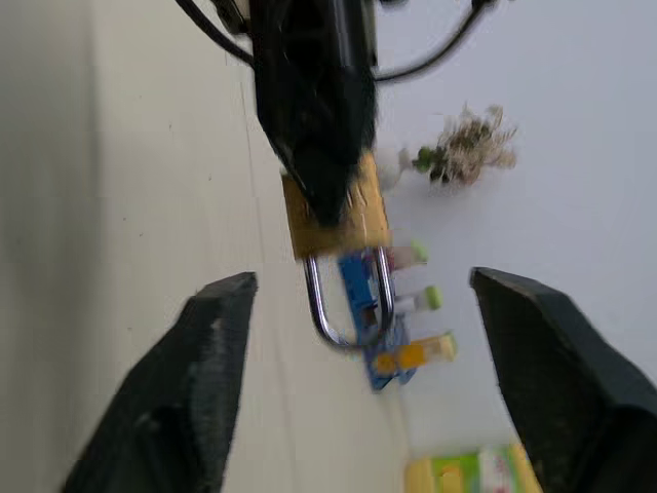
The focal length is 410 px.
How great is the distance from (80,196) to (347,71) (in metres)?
0.167

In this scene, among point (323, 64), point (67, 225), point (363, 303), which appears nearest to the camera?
point (323, 64)

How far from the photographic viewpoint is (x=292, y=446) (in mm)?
303

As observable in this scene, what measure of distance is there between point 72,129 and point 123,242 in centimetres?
6.4

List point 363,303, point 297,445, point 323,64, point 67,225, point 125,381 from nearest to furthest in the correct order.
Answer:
point 125,381
point 323,64
point 67,225
point 297,445
point 363,303

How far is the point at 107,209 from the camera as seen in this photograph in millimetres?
210

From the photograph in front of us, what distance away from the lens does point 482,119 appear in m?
0.652

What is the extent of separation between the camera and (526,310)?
0.252ft

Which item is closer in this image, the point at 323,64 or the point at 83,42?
the point at 323,64

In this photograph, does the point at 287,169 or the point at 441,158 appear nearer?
the point at 287,169

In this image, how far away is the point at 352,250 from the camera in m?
0.102

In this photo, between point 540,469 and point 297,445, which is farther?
point 297,445

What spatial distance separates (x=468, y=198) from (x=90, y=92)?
2.044ft

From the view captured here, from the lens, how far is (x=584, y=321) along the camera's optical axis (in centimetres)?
7.0

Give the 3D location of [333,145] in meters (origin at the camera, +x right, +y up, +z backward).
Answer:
(0.002, 0.021, -0.087)

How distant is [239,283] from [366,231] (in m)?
0.033

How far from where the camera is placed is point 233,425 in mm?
82

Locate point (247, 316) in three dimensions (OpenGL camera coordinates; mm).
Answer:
(-18, -17, -98)

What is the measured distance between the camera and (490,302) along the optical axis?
0.095m

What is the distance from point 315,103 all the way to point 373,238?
0.037 metres

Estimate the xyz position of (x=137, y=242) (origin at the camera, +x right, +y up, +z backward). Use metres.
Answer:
(-0.102, 0.002, -0.221)

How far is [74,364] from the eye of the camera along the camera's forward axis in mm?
156

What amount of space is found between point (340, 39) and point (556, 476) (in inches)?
3.64
